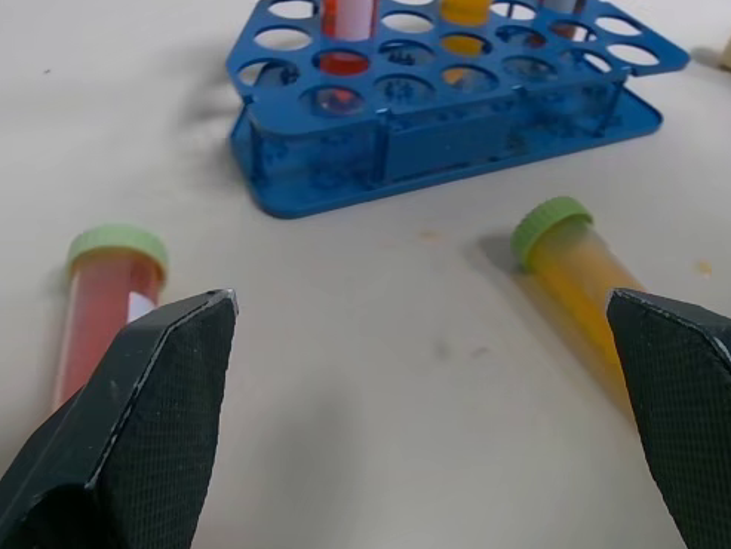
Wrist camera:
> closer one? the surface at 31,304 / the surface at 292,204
surface at 31,304
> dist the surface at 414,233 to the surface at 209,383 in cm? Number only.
17
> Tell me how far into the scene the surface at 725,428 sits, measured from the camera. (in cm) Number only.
7
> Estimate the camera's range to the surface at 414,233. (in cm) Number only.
25
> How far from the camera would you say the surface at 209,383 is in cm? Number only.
9
